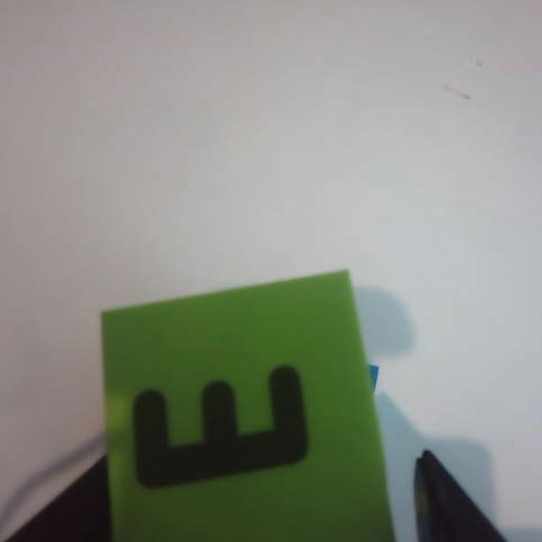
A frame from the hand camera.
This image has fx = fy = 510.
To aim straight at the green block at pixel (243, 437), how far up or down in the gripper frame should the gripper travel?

up by 0.3 inches

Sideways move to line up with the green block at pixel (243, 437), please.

left by 0.2 inches

